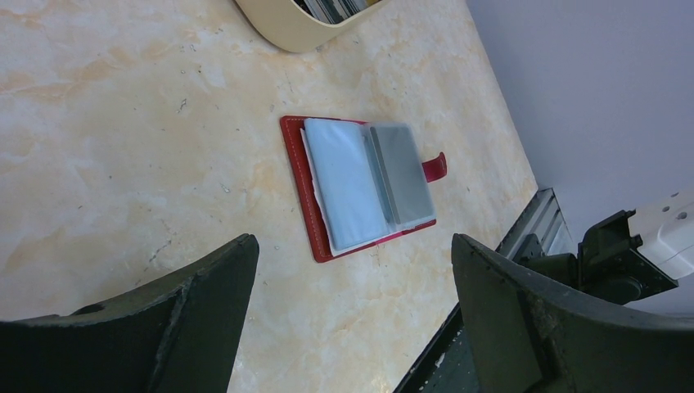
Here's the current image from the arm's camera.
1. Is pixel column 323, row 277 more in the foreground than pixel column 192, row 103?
No
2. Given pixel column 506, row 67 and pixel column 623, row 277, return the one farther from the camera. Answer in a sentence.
That's pixel column 506, row 67.
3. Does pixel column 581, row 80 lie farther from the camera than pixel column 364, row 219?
Yes
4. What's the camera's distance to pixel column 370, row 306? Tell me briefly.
26 cm, roughly.
